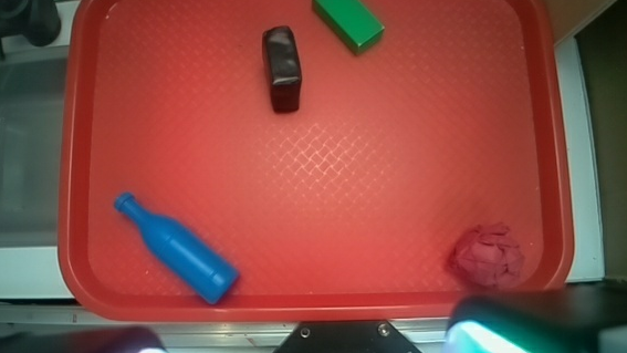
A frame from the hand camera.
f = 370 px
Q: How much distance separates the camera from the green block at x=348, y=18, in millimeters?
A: 295 millimetres
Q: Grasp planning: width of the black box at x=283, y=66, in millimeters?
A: 22 millimetres
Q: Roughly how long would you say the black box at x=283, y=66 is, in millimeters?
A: 62 millimetres
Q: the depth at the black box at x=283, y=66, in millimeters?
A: 257 millimetres
